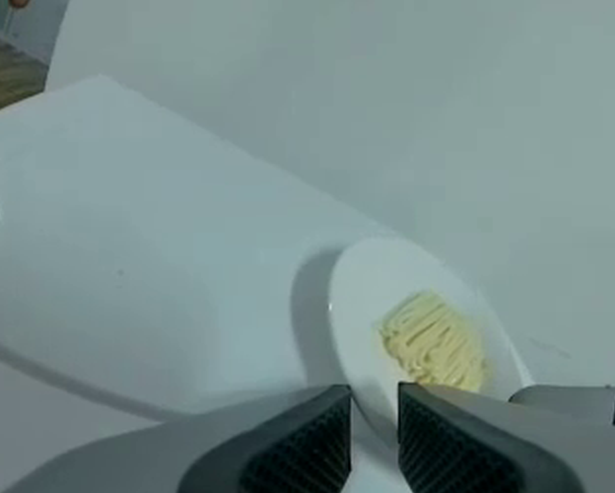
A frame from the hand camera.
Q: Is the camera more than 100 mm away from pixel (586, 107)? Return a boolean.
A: True
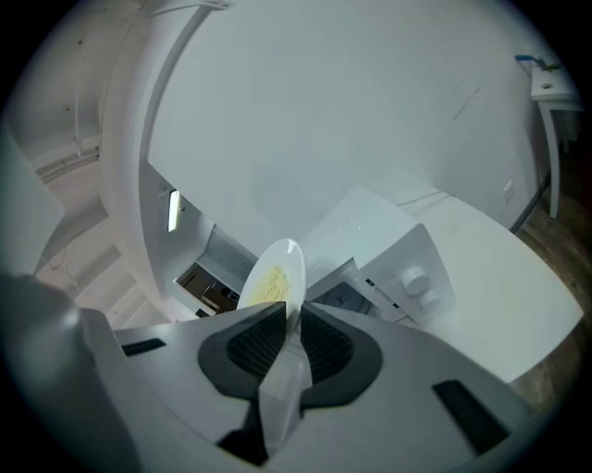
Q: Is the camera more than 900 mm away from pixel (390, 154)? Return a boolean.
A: False
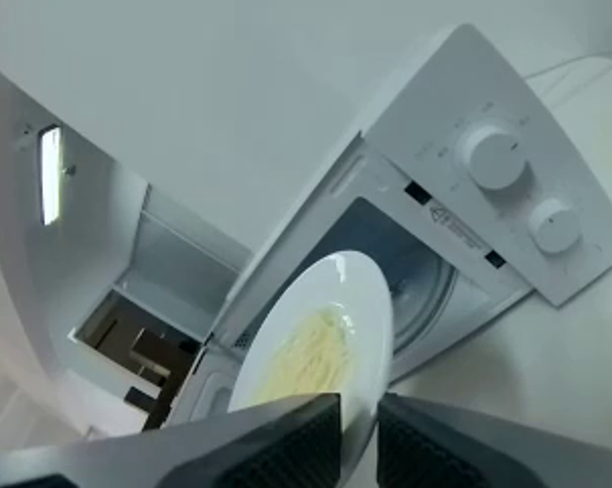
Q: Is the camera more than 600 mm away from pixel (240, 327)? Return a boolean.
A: False
